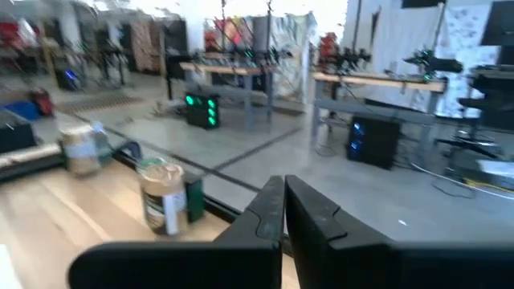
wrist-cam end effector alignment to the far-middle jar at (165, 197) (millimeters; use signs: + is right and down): -146, 152
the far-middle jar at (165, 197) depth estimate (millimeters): 384
